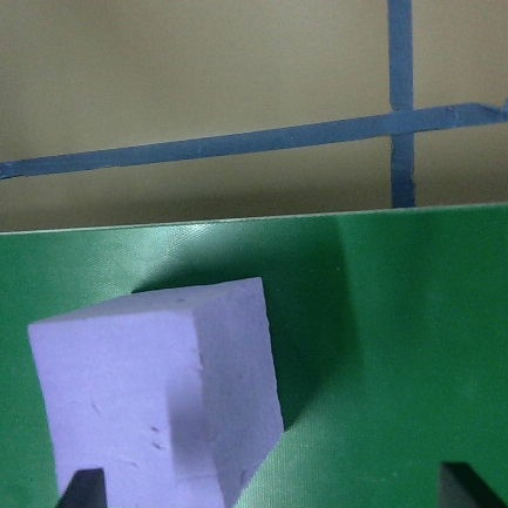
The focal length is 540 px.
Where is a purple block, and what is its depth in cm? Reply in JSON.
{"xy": [161, 404], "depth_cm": 16.1}
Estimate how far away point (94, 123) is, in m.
0.305
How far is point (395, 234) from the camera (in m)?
0.185
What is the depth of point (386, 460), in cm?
19.5
